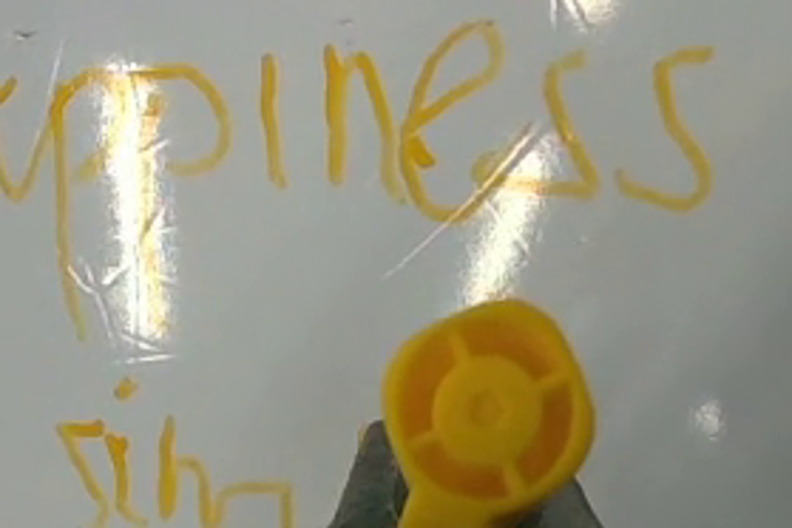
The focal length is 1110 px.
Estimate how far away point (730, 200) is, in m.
0.197
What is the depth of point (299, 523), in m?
0.242
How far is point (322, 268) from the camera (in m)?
0.227
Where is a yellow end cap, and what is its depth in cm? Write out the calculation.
Position in the image: (484, 396)
Edges: (393, 446), (590, 423)
Size in pixels = √((590 - 393)² + (446 - 423)²) = 198 px
Physical size ≈ 1.4 cm
Depth = focal length × physical size / size in pixels = 1110 × 1.4 / 198 = 7.8 cm
